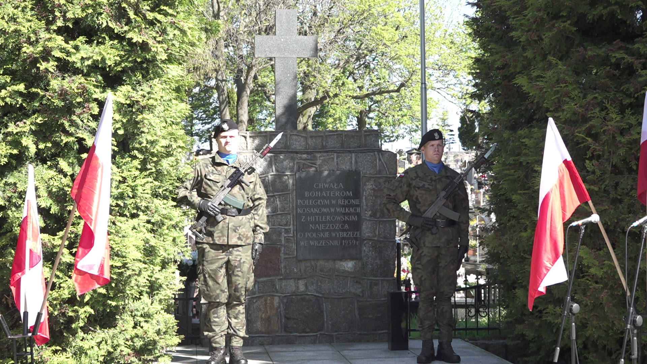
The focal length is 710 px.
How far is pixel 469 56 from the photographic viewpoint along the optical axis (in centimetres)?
867

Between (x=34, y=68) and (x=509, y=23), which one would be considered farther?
(x=509, y=23)

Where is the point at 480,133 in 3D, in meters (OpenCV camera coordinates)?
(1.61, -0.50, 7.23)

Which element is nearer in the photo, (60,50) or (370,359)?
(60,50)

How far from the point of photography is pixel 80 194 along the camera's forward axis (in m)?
4.41

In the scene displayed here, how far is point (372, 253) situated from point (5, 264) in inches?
153

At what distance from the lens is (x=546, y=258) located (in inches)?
173

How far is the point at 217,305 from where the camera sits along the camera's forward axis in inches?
244

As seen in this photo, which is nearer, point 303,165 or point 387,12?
point 303,165

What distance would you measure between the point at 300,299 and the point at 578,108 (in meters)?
3.72

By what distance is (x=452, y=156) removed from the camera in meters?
50.2

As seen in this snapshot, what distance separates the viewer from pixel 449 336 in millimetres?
6695

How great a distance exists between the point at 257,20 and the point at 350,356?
17.8 meters

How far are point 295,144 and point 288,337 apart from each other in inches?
84.2

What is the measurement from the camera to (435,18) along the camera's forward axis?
30.8 m

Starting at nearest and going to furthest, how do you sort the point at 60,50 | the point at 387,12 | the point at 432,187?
1. the point at 60,50
2. the point at 432,187
3. the point at 387,12

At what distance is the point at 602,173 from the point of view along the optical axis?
218 inches

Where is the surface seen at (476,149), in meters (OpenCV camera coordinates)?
(1.76, -0.37, 8.13)

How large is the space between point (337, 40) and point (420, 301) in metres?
19.8

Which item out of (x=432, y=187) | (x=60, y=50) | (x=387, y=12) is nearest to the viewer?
(x=60, y=50)

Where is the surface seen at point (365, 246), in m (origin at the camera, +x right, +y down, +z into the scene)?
(0.47, 0.72, 7.92)

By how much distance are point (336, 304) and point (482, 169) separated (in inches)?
90.2

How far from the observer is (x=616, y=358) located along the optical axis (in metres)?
5.57
